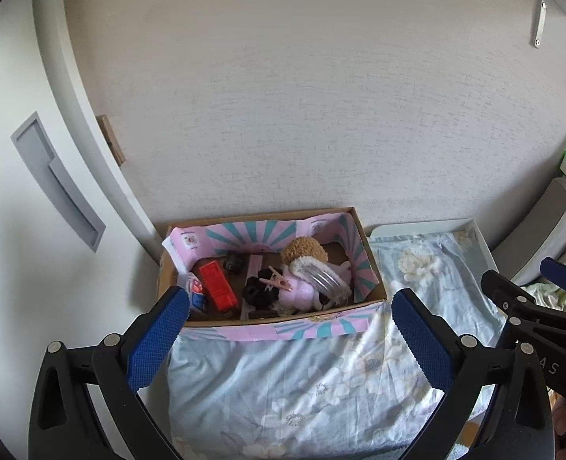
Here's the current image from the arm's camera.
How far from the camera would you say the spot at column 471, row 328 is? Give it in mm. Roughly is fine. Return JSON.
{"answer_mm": 360}
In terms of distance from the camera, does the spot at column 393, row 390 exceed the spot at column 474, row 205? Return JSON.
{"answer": false}
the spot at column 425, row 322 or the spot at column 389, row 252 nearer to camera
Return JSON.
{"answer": "spot at column 425, row 322"}
